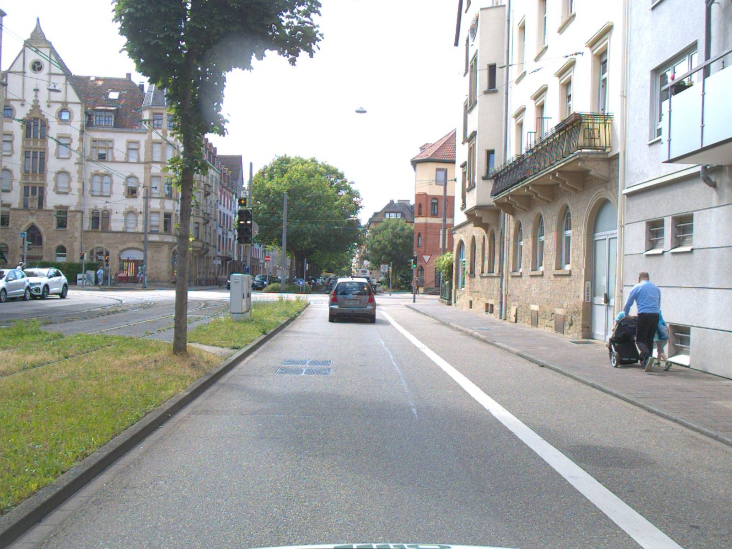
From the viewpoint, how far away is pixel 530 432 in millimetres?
7791

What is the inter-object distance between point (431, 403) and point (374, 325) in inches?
617

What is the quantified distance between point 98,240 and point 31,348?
6734 centimetres

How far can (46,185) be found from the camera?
2989 inches

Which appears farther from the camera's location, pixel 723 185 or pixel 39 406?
pixel 723 185

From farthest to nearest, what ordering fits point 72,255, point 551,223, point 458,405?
point 72,255 > point 551,223 > point 458,405

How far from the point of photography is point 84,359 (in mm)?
12452

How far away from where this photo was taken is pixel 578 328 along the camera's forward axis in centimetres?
2075

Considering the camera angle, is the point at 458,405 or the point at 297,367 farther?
the point at 297,367

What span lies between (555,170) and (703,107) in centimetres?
917

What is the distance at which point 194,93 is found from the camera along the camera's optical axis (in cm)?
1298

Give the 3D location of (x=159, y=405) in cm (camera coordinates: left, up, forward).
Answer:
(230, -139, 818)

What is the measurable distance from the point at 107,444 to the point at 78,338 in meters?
10.8

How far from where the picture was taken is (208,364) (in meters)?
11.7

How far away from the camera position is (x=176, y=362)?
11484mm

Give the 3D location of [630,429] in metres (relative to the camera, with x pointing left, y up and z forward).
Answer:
(-2.88, -1.61, 8.11)

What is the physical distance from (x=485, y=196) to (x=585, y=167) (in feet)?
43.5

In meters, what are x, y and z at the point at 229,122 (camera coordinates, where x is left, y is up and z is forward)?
(2.44, 2.60, 13.17)

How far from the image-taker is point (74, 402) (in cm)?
828

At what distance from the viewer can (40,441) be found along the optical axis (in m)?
6.26

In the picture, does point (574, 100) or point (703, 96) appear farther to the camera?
point (574, 100)

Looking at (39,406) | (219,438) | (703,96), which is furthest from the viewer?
(703,96)

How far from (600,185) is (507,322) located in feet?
30.9
